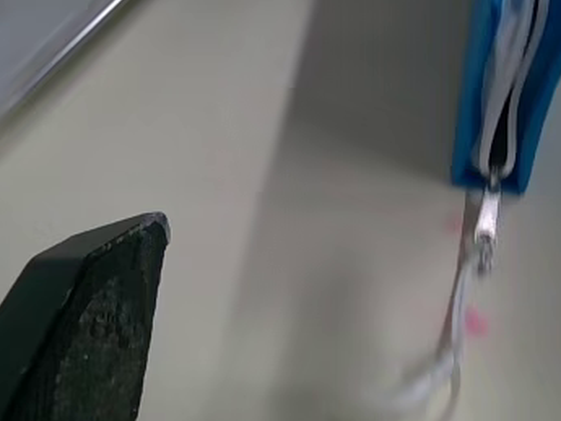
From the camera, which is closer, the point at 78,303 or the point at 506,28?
the point at 78,303

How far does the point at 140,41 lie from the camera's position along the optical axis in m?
0.236

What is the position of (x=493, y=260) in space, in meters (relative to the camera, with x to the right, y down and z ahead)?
(0.058, 0.014, 0.170)

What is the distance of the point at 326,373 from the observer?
0.533ft

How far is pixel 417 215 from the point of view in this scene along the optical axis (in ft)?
0.597

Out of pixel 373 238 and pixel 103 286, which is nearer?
pixel 103 286

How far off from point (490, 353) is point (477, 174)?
0.052m

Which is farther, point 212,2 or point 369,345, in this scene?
point 212,2

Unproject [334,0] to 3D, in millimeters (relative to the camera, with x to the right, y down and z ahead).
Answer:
(20, -78, 232)

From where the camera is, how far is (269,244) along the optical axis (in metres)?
0.185

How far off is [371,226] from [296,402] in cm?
5.3

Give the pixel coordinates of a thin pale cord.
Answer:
[460,329]

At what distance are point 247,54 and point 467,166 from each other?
90 millimetres

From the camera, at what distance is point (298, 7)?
0.764 ft

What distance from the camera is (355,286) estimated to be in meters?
0.173

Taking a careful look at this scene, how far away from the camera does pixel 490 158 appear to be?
172mm

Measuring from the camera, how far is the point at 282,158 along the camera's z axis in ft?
0.657

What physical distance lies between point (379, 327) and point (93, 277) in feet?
0.345
